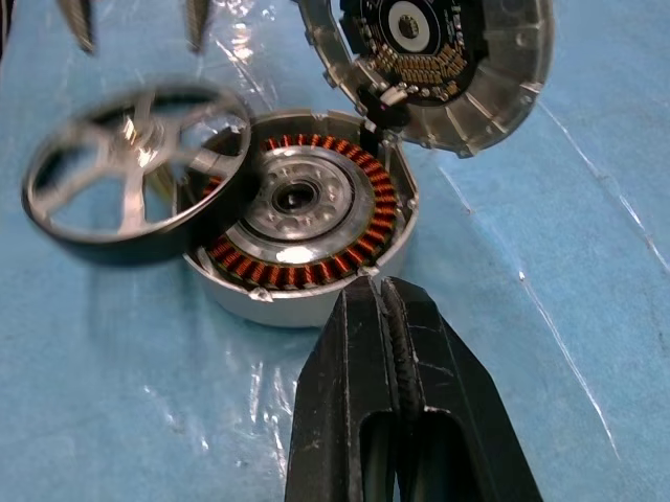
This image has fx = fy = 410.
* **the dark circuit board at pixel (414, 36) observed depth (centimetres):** 12.9
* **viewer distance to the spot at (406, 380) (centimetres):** 6.5
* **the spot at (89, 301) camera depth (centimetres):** 16.2
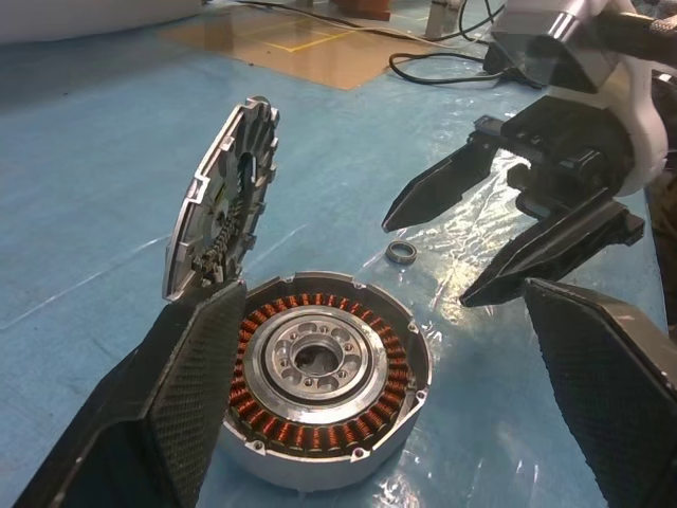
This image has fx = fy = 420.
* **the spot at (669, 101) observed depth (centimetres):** 18.9
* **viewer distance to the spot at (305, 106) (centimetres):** 47.6
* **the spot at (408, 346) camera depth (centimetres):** 18.4
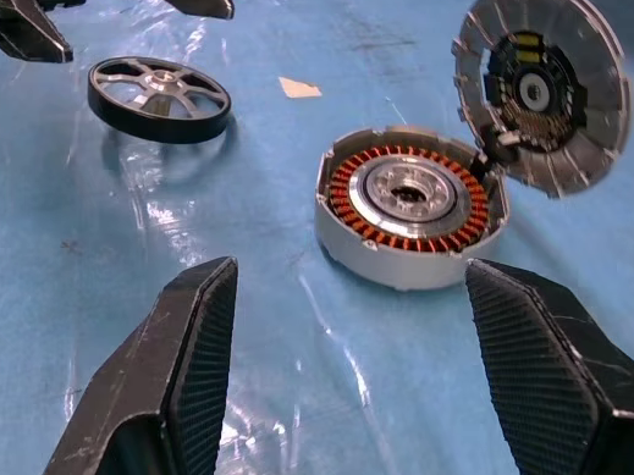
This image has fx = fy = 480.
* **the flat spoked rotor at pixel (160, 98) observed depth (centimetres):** 27.8
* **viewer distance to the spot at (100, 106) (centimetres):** 26.2
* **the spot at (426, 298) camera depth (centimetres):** 22.3
